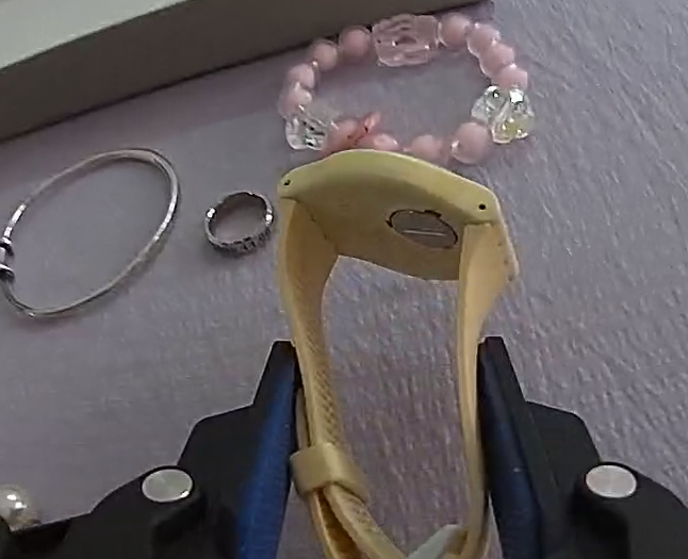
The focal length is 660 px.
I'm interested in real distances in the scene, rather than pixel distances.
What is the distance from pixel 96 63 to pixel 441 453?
7.71 inches

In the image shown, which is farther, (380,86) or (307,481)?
(380,86)

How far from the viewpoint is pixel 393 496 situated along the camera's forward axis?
0.136 metres

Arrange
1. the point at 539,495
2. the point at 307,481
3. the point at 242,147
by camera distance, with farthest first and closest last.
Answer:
the point at 242,147 > the point at 307,481 > the point at 539,495

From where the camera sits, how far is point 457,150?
7.46 inches

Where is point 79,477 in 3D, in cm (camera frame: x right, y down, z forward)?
(-6.8, 5.2, 15.5)

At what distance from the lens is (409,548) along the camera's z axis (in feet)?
0.421

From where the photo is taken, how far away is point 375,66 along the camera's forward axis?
0.753ft

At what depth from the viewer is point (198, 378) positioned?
16.6 centimetres

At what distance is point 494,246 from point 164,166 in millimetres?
135

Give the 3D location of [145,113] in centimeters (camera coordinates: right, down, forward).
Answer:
(-7.9, -6.4, 24.5)

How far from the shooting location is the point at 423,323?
0.160m

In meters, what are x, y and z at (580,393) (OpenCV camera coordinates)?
(0.052, 0.026, 0.139)

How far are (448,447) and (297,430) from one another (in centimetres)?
4.6

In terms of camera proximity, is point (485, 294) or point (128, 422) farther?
point (128, 422)

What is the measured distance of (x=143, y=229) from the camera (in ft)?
0.671

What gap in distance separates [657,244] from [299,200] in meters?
0.094

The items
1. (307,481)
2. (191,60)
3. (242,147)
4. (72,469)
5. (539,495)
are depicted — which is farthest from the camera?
(191,60)

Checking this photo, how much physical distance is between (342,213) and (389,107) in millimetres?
99

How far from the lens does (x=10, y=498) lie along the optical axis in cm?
14.4

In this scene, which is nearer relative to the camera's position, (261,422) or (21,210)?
(261,422)

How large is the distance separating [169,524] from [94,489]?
93 mm

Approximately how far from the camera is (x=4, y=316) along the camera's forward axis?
19.6 centimetres
